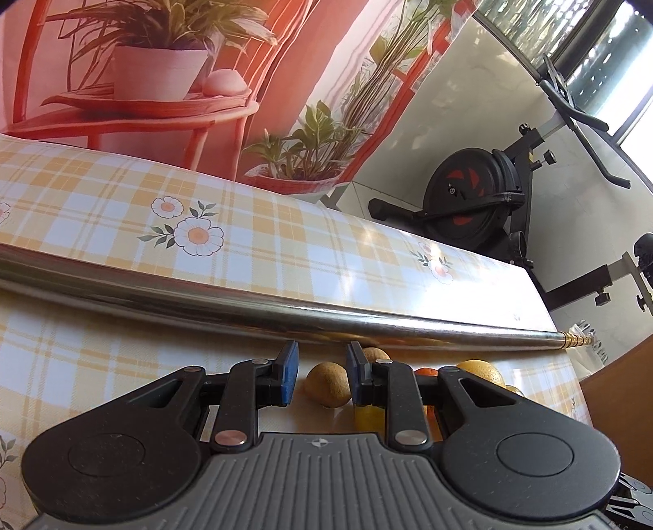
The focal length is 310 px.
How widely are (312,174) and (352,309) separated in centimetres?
64.6

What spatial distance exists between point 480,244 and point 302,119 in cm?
79.5

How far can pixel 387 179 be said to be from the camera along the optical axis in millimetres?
1414

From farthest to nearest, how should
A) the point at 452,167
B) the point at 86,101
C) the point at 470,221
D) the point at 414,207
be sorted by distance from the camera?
the point at 414,207, the point at 452,167, the point at 470,221, the point at 86,101

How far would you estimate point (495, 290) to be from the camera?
39.9cm

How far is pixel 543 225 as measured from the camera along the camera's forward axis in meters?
1.059

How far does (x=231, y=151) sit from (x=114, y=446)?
22.70 inches

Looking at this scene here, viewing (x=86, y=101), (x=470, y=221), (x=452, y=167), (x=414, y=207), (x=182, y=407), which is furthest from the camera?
(x=414, y=207)

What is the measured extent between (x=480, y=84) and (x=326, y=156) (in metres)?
0.899

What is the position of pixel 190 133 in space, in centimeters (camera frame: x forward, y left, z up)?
(43.2, 22.0, 21.7)

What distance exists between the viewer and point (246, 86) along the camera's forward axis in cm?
44.2

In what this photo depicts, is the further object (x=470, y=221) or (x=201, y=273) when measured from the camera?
(x=470, y=221)

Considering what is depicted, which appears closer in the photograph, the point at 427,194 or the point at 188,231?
the point at 188,231

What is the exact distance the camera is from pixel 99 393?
0.116 m

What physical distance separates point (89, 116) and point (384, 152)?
121.0cm

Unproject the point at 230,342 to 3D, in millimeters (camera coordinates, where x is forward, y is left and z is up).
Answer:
(175, 58, -46)

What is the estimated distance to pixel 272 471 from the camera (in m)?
0.048

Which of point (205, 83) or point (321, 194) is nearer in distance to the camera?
point (205, 83)

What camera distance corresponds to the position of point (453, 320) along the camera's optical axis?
0.981 ft

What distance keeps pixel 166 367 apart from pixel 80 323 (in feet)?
0.195

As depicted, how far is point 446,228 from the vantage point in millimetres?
1200

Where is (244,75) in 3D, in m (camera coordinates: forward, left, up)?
(0.417, 0.131, 0.311)

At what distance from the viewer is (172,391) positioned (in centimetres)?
8.0
